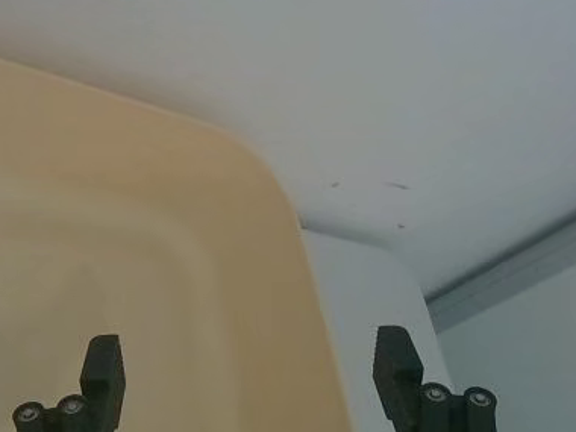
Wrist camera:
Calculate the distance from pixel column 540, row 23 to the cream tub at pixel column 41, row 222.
26.1 centimetres or so.
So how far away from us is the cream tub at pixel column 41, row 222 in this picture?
27.6 centimetres.
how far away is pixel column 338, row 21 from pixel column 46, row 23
They're about 12.9 centimetres apart.
